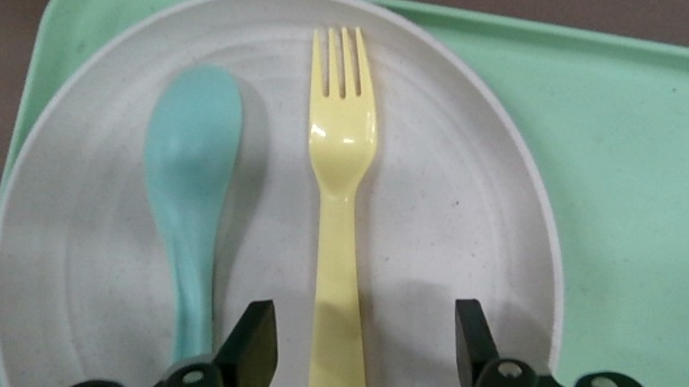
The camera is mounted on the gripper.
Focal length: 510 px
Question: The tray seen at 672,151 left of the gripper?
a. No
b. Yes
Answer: a.

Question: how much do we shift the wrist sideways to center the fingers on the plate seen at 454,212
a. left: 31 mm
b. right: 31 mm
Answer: b.

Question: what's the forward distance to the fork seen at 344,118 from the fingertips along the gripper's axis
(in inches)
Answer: 0.9 in.

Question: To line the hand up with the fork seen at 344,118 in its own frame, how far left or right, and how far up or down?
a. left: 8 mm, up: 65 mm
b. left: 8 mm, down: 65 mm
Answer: a.

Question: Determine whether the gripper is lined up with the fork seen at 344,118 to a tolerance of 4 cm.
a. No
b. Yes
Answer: a.

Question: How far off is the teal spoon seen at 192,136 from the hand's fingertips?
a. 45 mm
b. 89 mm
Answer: b.

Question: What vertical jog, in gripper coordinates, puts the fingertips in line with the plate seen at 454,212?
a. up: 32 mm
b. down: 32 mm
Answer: a.

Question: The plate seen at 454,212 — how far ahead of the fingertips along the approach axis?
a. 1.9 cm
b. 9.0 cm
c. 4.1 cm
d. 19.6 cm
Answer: a.

